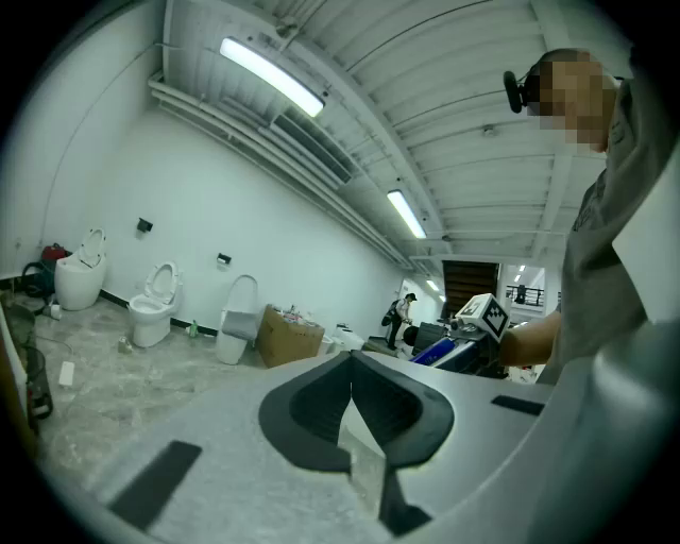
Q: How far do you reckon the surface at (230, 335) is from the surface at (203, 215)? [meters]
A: 1.51m
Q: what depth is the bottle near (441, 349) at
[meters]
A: 0.23m
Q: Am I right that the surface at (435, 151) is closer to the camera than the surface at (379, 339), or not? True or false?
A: True
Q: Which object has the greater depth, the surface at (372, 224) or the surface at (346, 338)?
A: The surface at (372, 224)
